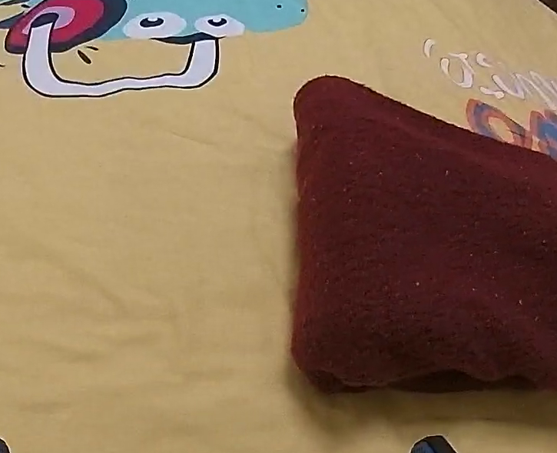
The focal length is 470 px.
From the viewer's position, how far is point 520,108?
0.55 meters

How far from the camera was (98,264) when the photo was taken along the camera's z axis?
343 millimetres

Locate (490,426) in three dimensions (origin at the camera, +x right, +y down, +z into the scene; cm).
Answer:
(15.4, 13.1, 28.8)

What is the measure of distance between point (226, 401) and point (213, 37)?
464 mm

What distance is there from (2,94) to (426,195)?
1.593 feet

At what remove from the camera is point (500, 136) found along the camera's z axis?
1.621 feet

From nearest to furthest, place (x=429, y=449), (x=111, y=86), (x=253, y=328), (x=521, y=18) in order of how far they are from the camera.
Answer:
(x=429, y=449) → (x=253, y=328) → (x=111, y=86) → (x=521, y=18)

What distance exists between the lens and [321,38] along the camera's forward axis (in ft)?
1.97

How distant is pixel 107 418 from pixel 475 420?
0.25 metres

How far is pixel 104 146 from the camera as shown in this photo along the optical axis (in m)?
0.43

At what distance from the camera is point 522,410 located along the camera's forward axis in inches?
11.72

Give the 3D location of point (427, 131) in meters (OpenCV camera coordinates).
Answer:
(0.116, -0.076, 0.352)

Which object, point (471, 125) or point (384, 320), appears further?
point (471, 125)

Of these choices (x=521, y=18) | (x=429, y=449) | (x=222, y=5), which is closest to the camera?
(x=429, y=449)

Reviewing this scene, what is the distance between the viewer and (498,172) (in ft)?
1.09

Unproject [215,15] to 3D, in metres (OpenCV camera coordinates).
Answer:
(-0.079, -0.303, 0.627)

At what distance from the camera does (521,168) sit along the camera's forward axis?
1.143 feet

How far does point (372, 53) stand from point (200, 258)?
0.39m

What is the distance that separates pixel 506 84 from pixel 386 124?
1.213ft

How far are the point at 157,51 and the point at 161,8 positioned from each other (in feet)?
0.47

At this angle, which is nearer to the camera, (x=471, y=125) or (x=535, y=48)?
(x=471, y=125)

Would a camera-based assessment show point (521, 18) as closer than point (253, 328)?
No

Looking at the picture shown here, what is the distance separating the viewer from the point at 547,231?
30.0cm
